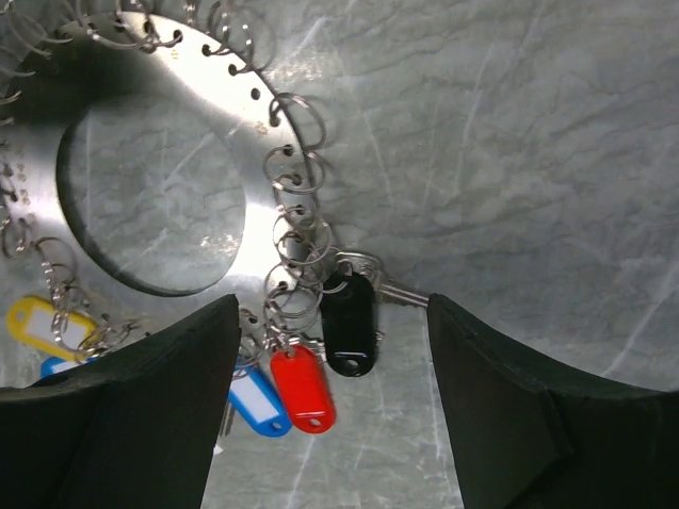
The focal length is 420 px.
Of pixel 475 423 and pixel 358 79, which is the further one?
pixel 358 79

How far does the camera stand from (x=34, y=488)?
0.058 m

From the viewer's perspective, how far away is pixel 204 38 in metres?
0.150

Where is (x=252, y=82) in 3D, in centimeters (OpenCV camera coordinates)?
(-3.2, -6.2, 15.2)

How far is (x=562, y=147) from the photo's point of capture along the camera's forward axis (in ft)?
0.451

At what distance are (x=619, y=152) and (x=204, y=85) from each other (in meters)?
0.147

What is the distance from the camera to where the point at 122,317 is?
20.4 cm

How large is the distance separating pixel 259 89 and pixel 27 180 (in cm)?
12.0

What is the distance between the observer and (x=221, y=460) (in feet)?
0.735

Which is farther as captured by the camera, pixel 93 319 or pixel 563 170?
pixel 93 319

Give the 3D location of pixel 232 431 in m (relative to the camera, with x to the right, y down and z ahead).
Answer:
(-0.054, 0.091, 0.215)

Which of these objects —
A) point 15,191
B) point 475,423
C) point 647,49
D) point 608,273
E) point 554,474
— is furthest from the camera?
point 15,191

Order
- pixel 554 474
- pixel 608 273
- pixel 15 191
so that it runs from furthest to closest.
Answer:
pixel 15 191, pixel 608 273, pixel 554 474

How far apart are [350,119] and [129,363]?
4.15 inches

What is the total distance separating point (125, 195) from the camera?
0.591ft

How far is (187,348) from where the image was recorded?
0.332ft

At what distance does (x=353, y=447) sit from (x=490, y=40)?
0.180 m

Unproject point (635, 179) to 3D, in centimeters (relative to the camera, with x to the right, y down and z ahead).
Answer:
(9.8, -2.5, 13.6)

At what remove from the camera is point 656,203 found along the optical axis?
0.450 feet

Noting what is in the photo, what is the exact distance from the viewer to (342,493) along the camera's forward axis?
213 mm

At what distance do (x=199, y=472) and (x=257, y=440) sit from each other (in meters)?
0.109

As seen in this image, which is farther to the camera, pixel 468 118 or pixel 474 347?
pixel 468 118

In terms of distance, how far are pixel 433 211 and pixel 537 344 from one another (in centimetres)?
6.8
